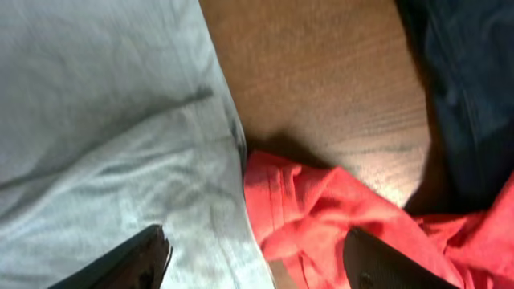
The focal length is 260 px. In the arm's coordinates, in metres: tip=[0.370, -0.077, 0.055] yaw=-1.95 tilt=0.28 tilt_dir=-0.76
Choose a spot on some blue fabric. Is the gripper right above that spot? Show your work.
Blue fabric: at (459, 30)
Going straight down, the gripper lands at: (246, 201)
Offset right in the image ≈ 0.114 m
Offset up in the image ≈ 0.087 m
Image right, in the arm's axes = (cos(yaw), sin(yaw)) = (cos(-1.95), sin(-1.95)) = (-0.370, -0.929)
Image up, in the arm's axes = (-sin(yaw), cos(yaw)) = (0.929, -0.370)
Move = offset right × image right + offset up × image up = 0.114 × (-0.370, -0.929) + 0.087 × (0.929, -0.370) = (0.039, -0.138) m
Target = tip + move = (0.370, -0.077) + (0.039, -0.138) = (0.409, -0.215) m
Length of the move = √(0.039² + (-0.138)²) = 0.143 m
Lined up (within 0.02 m)? 0.143 ≥ 0.02, so no
